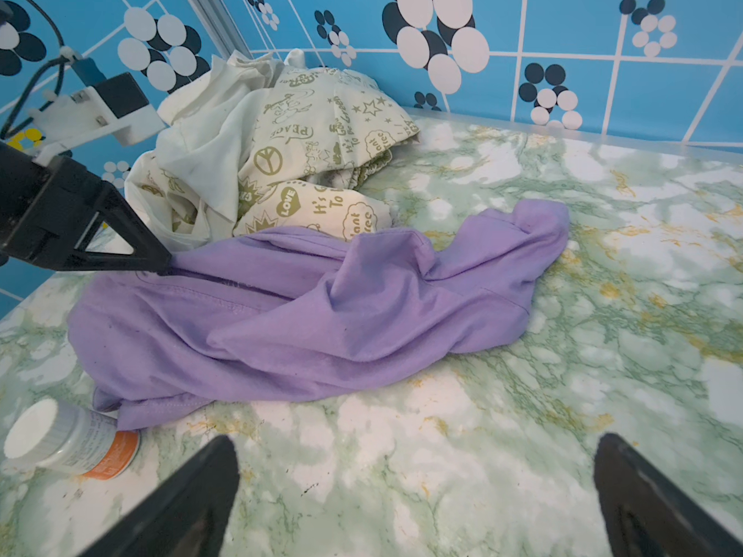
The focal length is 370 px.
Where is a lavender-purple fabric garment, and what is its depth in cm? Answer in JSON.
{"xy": [283, 313], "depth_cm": 30.3}
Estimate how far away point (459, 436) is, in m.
0.279
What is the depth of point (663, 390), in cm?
26.3
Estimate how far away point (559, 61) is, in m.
0.431
